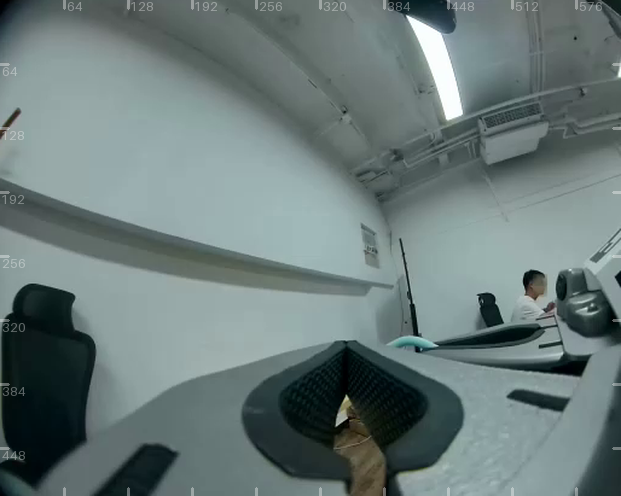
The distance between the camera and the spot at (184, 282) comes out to 0.90m.
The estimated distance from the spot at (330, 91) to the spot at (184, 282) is 2.01m.
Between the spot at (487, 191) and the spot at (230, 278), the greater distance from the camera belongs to the spot at (487, 191).
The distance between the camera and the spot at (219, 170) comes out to 1.05m.
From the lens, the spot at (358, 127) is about 1.77m away.
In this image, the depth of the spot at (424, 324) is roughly 2.17m.
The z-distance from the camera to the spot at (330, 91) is 1.49m.
